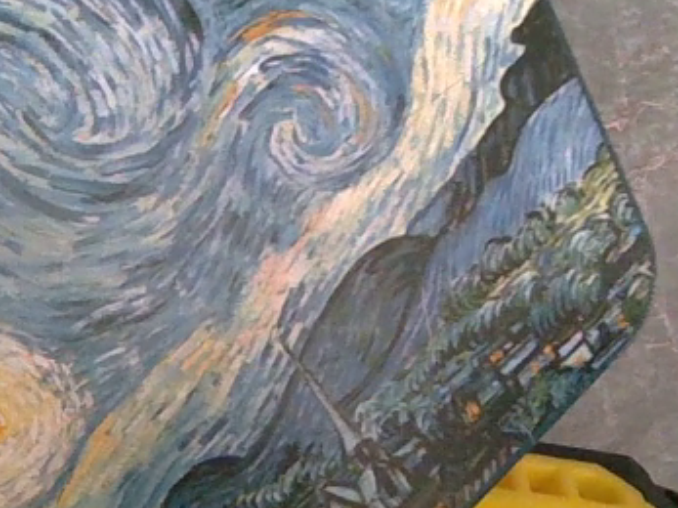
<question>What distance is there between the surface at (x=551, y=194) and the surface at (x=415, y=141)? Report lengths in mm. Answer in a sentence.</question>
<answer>The vector from the surface at (x=551, y=194) to the surface at (x=415, y=141) has a length of 30 millimetres.</answer>
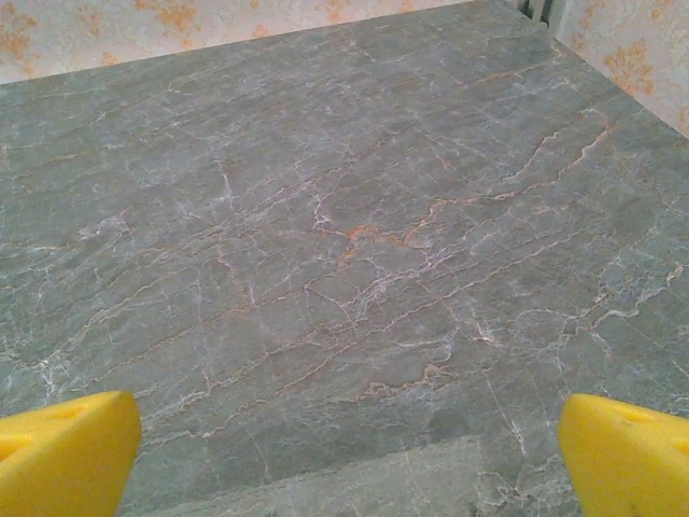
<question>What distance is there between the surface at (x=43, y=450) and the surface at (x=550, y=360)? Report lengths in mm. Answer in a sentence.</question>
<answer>The vector from the surface at (x=43, y=450) to the surface at (x=550, y=360) has a length of 164 millimetres.</answer>
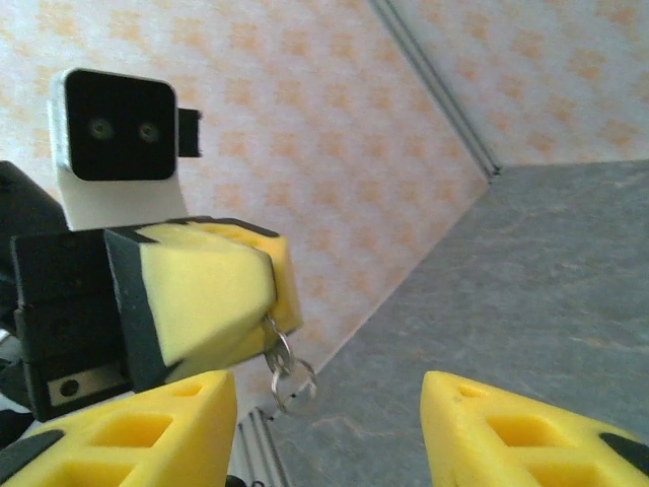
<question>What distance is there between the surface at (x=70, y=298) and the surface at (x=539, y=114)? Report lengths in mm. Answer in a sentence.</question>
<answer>The vector from the surface at (x=70, y=298) to the surface at (x=539, y=114) has a length of 774 millimetres.</answer>
